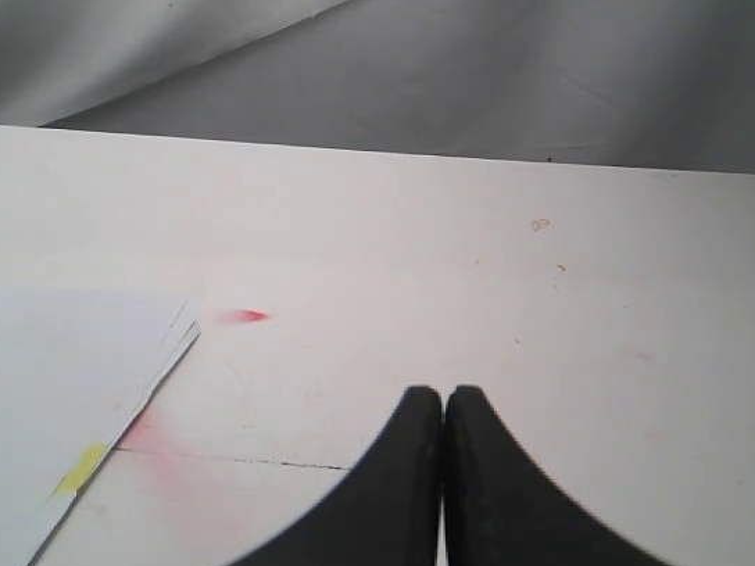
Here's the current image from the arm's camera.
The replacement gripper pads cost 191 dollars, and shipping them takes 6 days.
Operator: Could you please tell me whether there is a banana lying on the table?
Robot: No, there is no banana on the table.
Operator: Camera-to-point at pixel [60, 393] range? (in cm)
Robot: 37.2 centimetres.
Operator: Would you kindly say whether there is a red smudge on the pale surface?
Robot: Yes, there is a red smudge on the pale surface.
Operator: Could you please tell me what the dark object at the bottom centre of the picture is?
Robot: The gripper's dark fingers
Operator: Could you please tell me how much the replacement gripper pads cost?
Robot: The replacement gripper pads cost 191 dollars.
